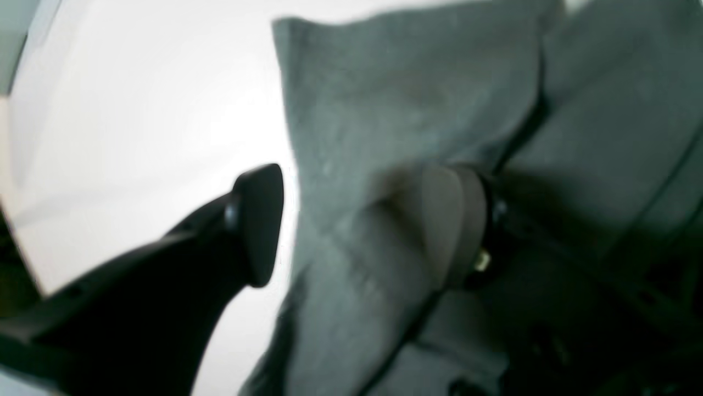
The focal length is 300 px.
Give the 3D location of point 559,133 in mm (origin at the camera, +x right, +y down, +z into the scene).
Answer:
(92, -31, 135)

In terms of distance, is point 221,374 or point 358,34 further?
point 221,374

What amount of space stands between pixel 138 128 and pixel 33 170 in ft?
0.950

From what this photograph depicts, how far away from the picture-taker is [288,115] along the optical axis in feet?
0.682

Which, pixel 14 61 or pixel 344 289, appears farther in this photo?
pixel 14 61

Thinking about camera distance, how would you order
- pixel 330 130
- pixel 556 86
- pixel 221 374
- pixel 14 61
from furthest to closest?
pixel 14 61 → pixel 221 374 → pixel 330 130 → pixel 556 86

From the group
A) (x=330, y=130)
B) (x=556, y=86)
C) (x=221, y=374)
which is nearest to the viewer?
(x=556, y=86)

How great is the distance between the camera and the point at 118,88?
0.998 feet

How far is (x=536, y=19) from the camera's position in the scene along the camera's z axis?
0.452 feet

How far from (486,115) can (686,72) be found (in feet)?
0.245

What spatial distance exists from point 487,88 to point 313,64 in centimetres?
11.1

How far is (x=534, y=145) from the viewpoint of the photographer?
0.130m

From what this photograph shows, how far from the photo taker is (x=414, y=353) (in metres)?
0.181

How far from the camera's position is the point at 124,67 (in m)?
0.296

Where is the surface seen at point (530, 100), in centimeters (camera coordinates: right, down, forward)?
(8.0, -4.7, 13.8)

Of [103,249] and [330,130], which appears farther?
[103,249]

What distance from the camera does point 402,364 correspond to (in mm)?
186

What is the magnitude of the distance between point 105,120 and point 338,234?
1.024ft

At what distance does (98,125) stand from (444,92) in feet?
1.249

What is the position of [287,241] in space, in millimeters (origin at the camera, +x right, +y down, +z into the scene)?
(-53, 30, 226)

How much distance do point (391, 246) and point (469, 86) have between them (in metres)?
0.099

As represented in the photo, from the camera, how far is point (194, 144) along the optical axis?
26.1 cm

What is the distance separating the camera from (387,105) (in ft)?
0.578
